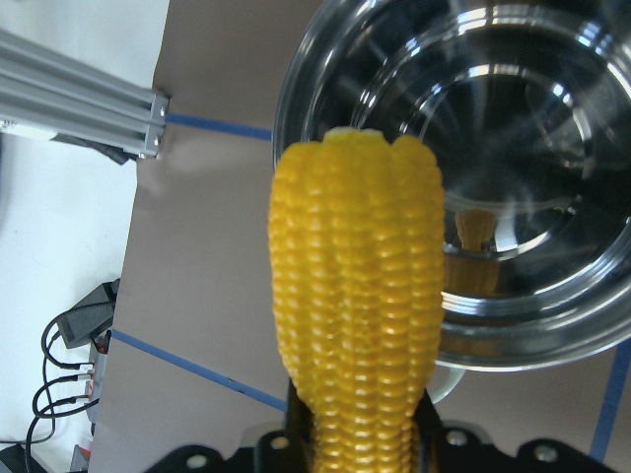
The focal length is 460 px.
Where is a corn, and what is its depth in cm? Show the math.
Position in the image: (358, 227)
Edges: (274, 301), (441, 301)
Size in the image = 441 - 274 = 167 px
True size: about 4.6 cm
Depth = focal length * true size / size in the image = 460 * 4.6 / 167 = 12.7 cm
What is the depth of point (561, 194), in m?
0.300
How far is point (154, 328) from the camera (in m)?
0.482
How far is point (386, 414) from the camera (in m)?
0.124
